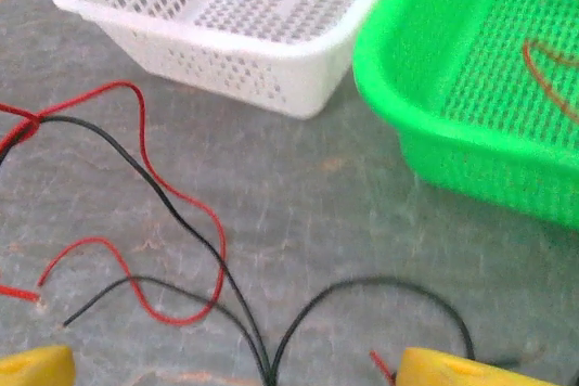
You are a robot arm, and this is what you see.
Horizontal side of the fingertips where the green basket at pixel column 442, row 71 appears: right
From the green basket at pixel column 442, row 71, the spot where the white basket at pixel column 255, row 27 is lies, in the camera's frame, 14.2 centimetres left, 7.2 centimetres up and 9.0 centimetres forward.
